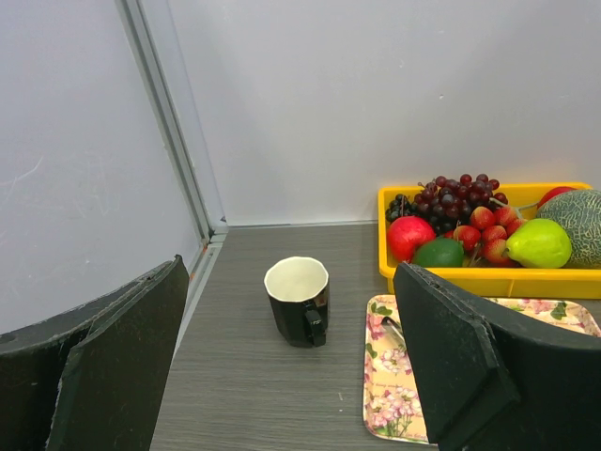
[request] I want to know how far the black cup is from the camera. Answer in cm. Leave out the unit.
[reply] 52.2
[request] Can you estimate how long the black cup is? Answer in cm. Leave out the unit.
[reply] 12.3
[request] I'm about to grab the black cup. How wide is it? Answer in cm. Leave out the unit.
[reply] 7.3
